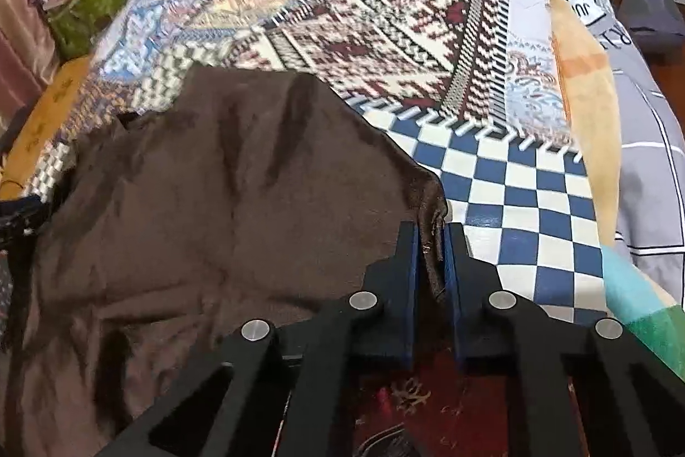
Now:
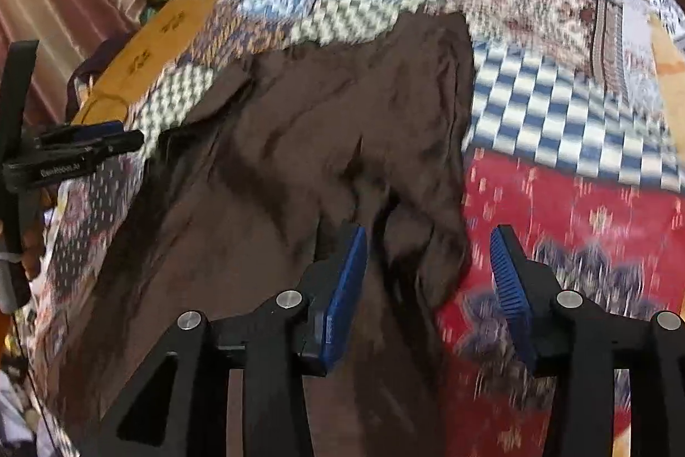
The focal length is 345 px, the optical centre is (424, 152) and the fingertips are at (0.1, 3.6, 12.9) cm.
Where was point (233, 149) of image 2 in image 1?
[48, 258]
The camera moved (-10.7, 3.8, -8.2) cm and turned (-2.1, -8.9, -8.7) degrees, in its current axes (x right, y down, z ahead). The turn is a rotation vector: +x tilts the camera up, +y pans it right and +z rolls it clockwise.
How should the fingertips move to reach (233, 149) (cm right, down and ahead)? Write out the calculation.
Match in image 1: (48, 258)
Lens distortion: too large to triangulate
Depth: about 23.9 cm
Right of the camera: about -14.9 cm
Down from the camera: about -0.2 cm
Offset = (right, down, depth) - fingertips = (-14.9, -0.2, 23.9) - (0.1, 3.6, 12.9) = (-15.0, -3.8, 11.0) cm
Would closing now pinch that exact spot? no
